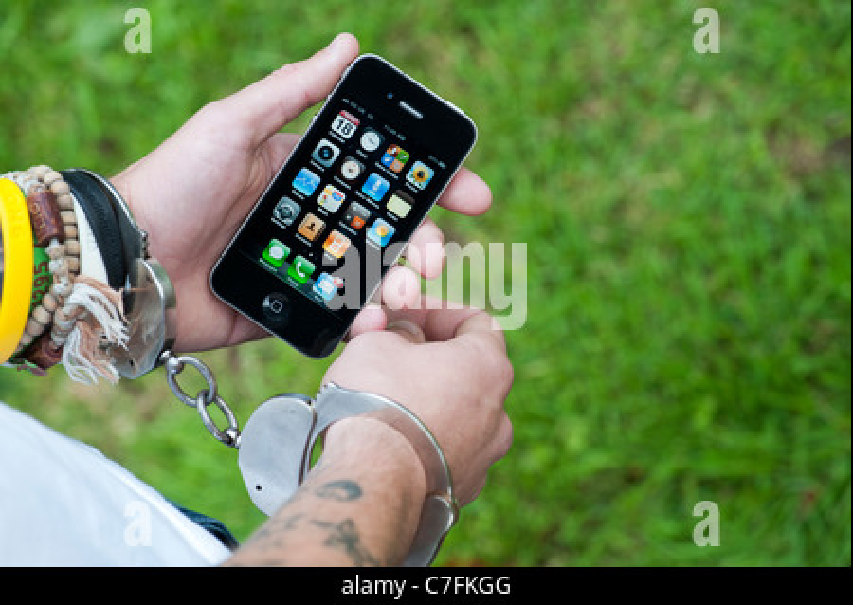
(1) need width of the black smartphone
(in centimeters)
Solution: 6.3
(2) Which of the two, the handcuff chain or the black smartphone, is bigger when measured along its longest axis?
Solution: black smartphone
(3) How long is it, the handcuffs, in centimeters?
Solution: 19.9
